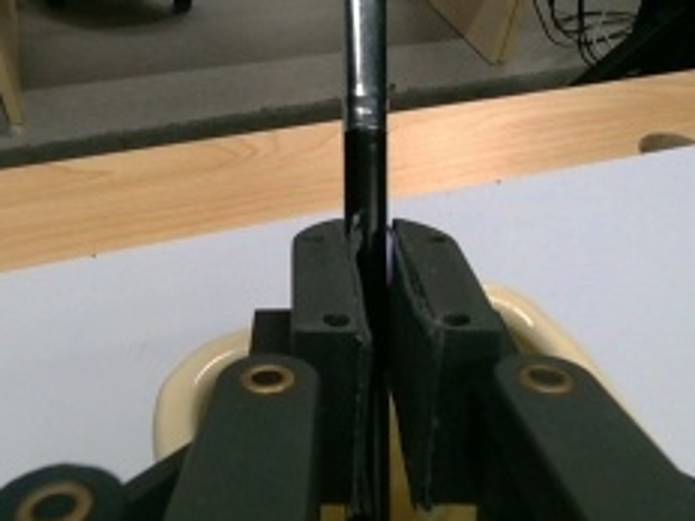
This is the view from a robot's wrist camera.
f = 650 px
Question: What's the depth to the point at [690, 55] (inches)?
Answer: Around 54.1 inches.

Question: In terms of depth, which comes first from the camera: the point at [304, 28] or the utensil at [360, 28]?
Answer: The utensil at [360, 28].

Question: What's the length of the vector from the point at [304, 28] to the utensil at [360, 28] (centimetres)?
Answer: Around 167.9 centimetres.

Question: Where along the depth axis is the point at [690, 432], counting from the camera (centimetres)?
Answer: Around 24.8 centimetres.

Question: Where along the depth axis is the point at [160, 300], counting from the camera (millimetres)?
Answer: Around 260 millimetres.

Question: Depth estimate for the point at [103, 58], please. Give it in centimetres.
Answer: Around 147.2 centimetres.

